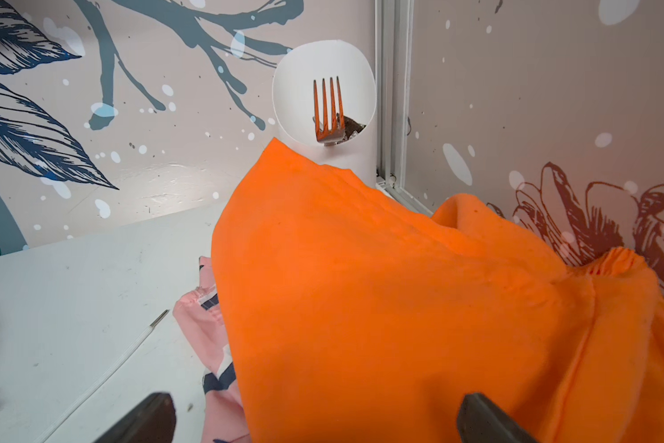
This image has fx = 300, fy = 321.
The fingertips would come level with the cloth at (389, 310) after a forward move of 6.6 centimeters.
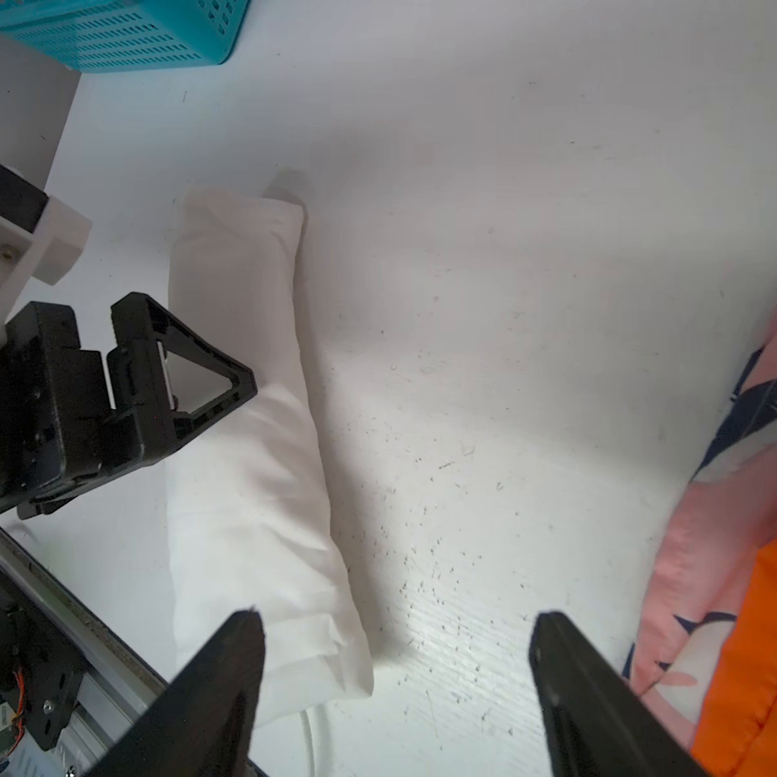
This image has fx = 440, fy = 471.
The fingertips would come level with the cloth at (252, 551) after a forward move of 11.1 centimeters.
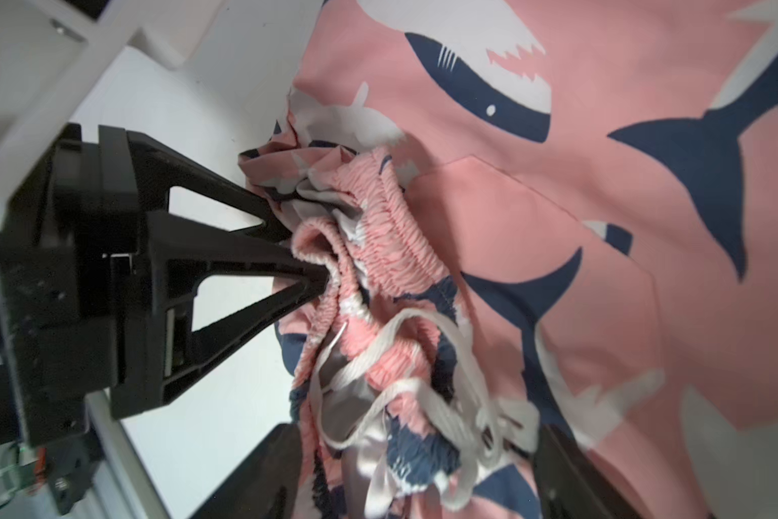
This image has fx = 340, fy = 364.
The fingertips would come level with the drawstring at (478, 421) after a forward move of 2.9 centimeters.
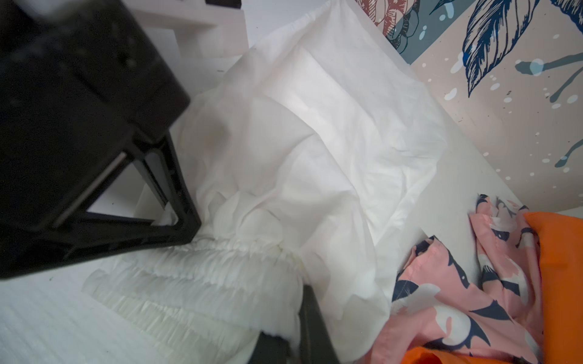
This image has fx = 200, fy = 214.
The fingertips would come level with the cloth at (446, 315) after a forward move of 7.3 centimeters.
